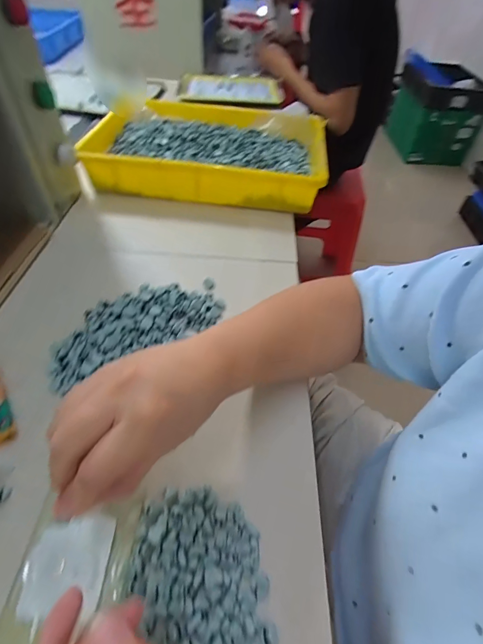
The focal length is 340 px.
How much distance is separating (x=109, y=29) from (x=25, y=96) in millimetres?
755

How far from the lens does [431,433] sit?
25.6cm

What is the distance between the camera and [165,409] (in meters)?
0.18

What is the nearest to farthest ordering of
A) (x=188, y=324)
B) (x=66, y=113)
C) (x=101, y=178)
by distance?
(x=188, y=324) < (x=101, y=178) < (x=66, y=113)

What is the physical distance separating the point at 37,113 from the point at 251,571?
1.715ft

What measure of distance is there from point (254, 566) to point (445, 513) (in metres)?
0.13

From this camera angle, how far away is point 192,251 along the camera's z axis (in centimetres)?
44.9

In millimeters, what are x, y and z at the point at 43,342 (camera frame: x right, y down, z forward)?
(-281, 29, 488)

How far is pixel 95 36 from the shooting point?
96.3 cm

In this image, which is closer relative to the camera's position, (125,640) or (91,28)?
(125,640)

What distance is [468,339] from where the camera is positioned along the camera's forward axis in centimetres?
24.1

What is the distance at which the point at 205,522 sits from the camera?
0.24 meters

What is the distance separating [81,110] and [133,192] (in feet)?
1.33

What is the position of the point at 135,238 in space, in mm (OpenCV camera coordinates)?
(-143, -113, 461)

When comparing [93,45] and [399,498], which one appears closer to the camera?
[399,498]

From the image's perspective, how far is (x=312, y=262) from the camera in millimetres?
1660

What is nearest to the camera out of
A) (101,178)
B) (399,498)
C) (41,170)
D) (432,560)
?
(432,560)

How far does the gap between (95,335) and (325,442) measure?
0.992ft

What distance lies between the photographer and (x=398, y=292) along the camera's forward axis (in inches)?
11.56

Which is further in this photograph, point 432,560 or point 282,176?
point 282,176

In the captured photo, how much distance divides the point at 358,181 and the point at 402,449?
1.10 metres

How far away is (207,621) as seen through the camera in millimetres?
207

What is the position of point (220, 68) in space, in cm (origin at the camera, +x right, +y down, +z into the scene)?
(-7.5, -90.8, 122.8)
